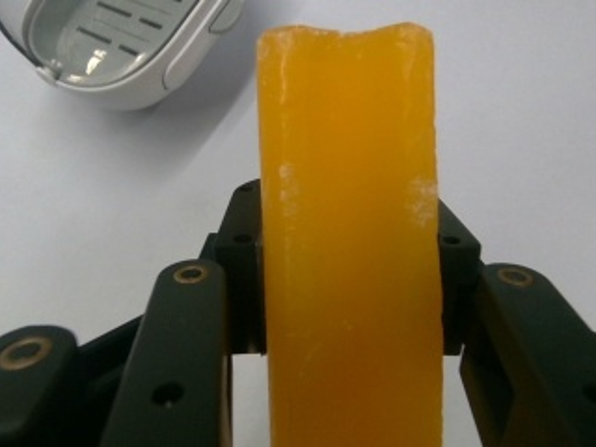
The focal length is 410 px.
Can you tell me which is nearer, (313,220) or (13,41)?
(313,220)

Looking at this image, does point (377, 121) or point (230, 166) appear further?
point (230, 166)

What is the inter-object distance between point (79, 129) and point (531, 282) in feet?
0.753

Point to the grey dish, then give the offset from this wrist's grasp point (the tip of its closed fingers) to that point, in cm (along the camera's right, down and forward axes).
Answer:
(120, 41), offset (-8.4, -7.5, 7.0)

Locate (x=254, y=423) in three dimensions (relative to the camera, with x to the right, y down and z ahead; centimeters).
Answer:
(-2.1, 9.8, 19.7)

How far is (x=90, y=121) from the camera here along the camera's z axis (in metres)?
0.223

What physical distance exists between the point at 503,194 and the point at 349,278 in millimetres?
177

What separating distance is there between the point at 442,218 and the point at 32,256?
0.208 meters

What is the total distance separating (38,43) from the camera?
180 millimetres

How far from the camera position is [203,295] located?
0.233 feet

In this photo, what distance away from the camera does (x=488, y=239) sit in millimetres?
214

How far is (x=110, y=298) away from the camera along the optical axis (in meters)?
0.207

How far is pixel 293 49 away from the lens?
75mm

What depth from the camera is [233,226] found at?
0.091 metres

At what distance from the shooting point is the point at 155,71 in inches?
6.68

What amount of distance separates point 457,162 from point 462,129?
0.066 ft

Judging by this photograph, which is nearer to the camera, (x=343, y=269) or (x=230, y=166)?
(x=343, y=269)

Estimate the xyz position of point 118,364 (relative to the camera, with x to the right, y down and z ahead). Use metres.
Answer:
(-0.031, 0.024, 0.070)
